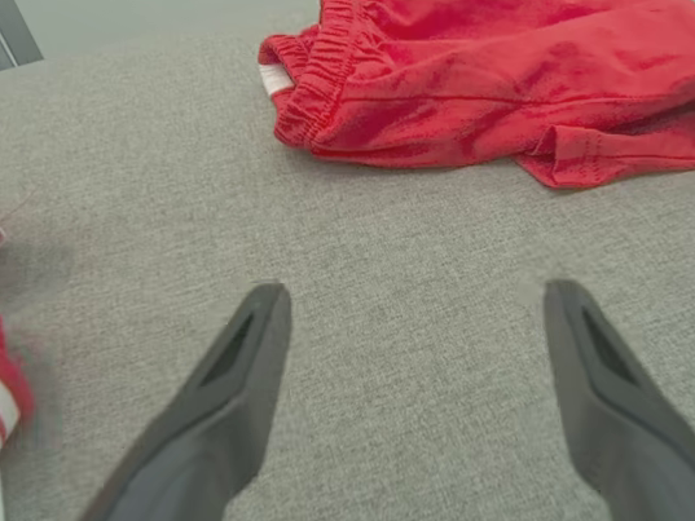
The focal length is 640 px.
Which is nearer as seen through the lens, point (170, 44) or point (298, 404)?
point (298, 404)

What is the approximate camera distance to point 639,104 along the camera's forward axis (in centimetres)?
23.6

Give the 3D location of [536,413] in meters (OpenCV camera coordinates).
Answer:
(0.054, 0.044, 0.181)

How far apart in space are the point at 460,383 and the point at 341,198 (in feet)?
0.319

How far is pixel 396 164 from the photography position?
26.0 cm

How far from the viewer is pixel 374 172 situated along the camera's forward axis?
0.266 meters

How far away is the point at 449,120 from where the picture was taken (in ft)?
0.821

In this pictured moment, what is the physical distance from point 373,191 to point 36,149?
6.86 inches

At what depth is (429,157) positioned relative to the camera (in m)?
0.257

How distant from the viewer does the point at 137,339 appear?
0.218 m

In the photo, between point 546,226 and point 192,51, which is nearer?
point 546,226

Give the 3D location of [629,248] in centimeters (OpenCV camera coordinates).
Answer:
(10.0, -0.4, 22.0)

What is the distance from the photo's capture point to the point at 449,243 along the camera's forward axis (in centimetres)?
23.2

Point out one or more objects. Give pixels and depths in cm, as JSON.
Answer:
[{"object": "shorts", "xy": [535, 70], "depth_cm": 24.8}]

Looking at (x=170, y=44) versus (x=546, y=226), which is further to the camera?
(x=170, y=44)

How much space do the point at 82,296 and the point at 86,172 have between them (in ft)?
0.269

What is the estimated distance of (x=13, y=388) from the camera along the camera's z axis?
17.9cm

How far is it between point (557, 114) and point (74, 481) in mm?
208
